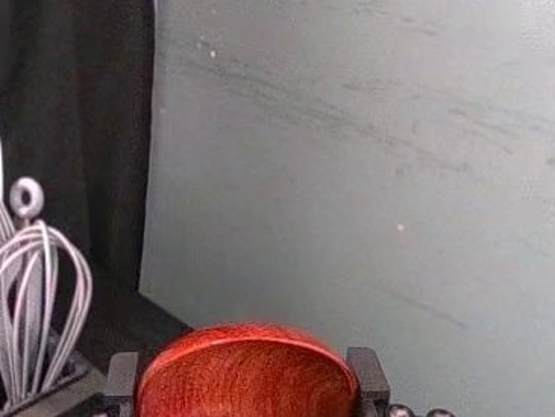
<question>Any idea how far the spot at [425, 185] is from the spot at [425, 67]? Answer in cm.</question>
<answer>13.8 centimeters.</answer>
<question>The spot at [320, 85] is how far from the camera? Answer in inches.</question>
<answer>29.9 inches.</answer>
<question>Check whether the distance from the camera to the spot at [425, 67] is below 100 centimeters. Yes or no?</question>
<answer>Yes.</answer>
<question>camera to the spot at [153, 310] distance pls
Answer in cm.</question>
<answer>60.1 centimeters.</answer>
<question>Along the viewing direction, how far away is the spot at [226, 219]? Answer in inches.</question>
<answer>36.1 inches.</answer>
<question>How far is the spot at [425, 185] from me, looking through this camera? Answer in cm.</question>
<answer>72.7 centimeters.</answer>
